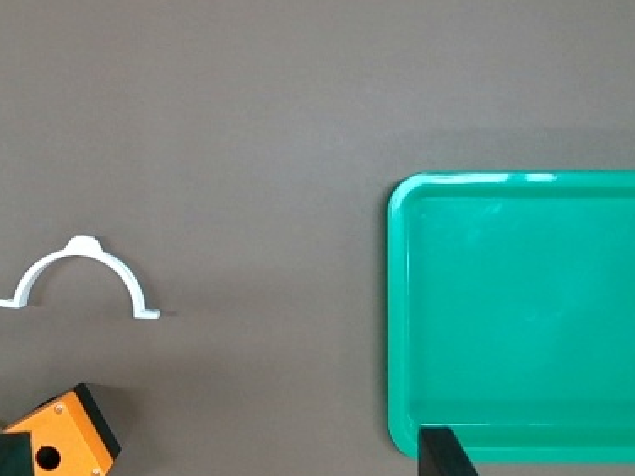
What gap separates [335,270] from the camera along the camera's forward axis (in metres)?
0.627

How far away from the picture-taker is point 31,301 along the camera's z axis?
0.614 m

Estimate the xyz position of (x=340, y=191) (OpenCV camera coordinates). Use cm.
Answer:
(2.1, -4.5, 62.4)

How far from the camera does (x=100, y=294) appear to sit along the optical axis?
61.7cm

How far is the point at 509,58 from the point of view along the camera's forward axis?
2.055 ft

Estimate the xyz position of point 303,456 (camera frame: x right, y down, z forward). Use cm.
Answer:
(-1.5, 20.8, 63.4)

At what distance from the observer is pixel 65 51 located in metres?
0.605

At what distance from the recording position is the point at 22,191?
0.609m

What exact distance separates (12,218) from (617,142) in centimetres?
58.3

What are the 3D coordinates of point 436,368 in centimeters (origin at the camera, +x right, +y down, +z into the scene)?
(11.2, 12.4, 63.7)

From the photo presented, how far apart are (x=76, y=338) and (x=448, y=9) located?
475 millimetres

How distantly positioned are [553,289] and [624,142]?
15.5cm

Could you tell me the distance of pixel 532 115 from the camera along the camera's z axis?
630 millimetres

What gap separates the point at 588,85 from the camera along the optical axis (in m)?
0.631

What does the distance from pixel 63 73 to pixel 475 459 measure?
1.744 ft

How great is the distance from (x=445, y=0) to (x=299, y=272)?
0.294 m

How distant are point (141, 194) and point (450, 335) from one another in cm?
32.3

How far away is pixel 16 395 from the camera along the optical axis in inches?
24.31
